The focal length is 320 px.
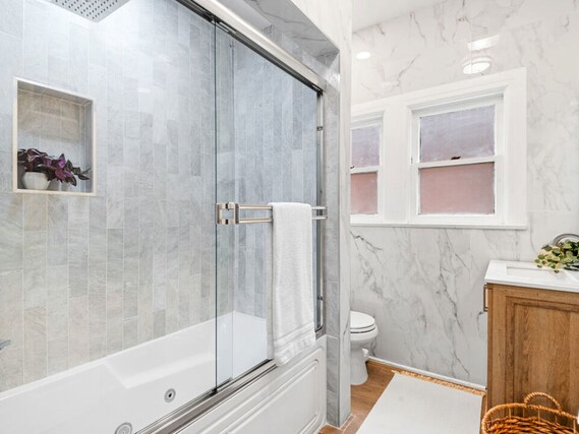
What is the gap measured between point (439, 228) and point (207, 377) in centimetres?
181

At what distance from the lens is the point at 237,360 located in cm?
129

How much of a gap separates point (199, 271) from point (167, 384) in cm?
70

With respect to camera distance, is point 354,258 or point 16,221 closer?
point 16,221

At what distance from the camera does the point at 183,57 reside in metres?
2.05

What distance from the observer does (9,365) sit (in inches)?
58.4

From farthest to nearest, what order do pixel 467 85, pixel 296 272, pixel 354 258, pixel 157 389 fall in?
pixel 354 258, pixel 467 85, pixel 157 389, pixel 296 272

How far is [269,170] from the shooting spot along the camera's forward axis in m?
1.63

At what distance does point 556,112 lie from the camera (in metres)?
1.89

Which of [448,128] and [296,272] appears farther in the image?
[448,128]

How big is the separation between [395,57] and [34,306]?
9.21 ft

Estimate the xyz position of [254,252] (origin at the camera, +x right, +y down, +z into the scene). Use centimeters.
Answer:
(-16, 16, 147)

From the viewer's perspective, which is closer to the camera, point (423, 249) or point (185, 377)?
point (185, 377)

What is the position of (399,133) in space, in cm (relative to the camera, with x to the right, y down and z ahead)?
(86, -65, 243)

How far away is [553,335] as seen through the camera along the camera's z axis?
1.47 meters

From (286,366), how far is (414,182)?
5.57ft

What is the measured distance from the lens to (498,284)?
1.57m

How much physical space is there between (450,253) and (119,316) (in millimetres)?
2186

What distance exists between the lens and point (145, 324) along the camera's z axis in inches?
76.8

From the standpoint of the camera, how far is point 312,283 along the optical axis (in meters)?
1.70

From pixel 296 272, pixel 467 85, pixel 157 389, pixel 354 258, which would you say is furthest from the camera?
pixel 354 258

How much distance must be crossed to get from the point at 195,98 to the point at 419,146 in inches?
66.9

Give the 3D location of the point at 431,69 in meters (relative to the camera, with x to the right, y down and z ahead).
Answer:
(1.06, -1.09, 2.30)
